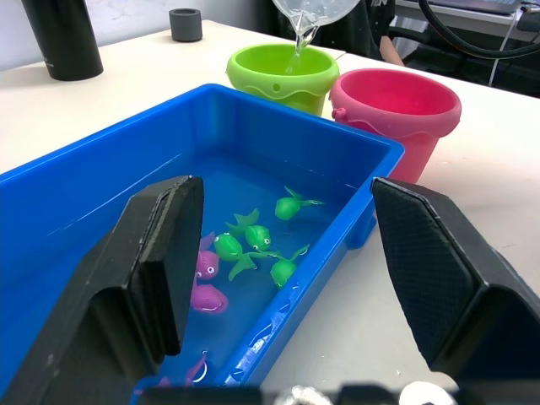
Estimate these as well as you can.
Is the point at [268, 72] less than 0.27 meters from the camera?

Nope

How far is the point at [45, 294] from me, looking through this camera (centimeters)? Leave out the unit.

22.1

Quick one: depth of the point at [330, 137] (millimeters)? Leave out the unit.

263

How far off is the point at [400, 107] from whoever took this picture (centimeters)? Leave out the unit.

34.2

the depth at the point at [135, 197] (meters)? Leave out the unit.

0.071

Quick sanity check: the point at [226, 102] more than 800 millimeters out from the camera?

Nope

